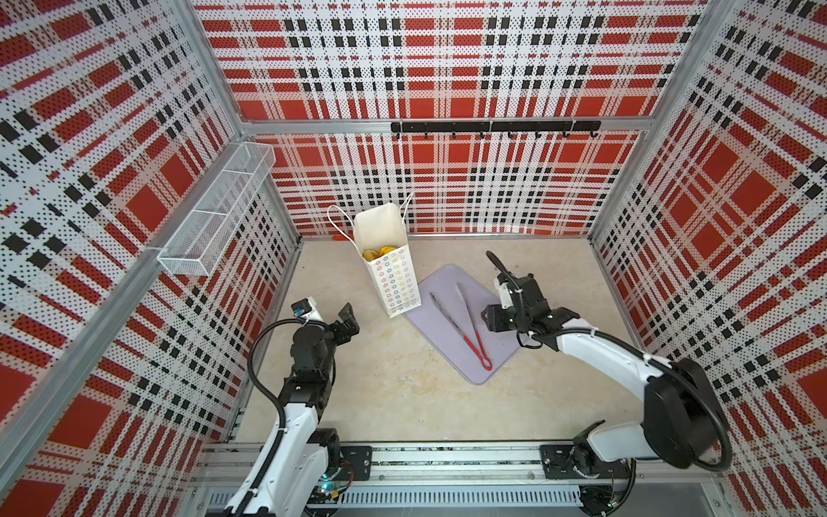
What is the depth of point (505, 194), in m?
1.153
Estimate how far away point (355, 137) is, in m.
0.962
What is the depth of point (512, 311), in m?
0.754
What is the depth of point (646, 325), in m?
0.989
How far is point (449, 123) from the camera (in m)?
0.905
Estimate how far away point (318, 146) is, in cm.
97.8
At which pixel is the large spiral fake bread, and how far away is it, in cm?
(371, 254), 97.5 cm
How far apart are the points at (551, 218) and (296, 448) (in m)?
1.106
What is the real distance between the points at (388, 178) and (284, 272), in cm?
53.2
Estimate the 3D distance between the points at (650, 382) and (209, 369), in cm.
94.6
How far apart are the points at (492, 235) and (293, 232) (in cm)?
79.1
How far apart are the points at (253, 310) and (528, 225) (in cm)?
103.3
